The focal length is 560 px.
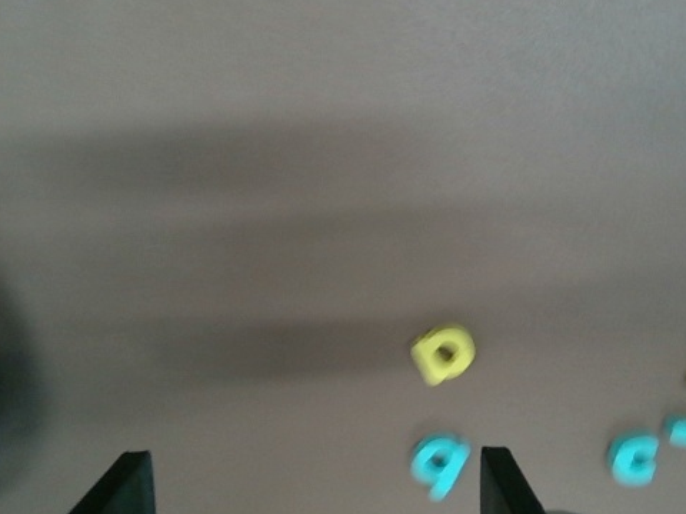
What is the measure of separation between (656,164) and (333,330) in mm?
166

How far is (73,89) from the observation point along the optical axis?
0.788ft

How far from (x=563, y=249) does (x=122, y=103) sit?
20.9 centimetres

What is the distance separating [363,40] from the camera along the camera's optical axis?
9.04 inches

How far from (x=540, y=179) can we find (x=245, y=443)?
200mm

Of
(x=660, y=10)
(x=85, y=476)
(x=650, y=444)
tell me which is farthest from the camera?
(x=85, y=476)

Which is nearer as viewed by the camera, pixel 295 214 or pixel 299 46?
pixel 299 46

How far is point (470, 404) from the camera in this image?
0.926 feet

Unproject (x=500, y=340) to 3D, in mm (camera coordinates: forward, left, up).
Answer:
(270, -77, -41)

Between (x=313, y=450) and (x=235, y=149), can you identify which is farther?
(x=313, y=450)

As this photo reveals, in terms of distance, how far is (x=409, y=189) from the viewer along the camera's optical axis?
249mm

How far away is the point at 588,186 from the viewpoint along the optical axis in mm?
245

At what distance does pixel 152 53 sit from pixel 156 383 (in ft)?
0.524

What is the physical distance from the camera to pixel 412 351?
27.4cm

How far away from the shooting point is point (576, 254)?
255 millimetres

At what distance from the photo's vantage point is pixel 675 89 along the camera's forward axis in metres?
0.231

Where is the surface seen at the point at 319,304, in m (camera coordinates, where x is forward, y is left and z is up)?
(0.268, 0.011, -0.023)

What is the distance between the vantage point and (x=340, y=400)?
28.4 centimetres

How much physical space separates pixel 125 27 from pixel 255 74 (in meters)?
0.057

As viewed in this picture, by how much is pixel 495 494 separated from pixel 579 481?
0.198m

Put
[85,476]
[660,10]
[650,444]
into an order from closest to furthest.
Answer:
[660,10], [650,444], [85,476]

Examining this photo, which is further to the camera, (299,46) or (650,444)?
(650,444)

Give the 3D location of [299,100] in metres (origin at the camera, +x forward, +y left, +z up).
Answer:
(0.238, 0.019, 0.067)
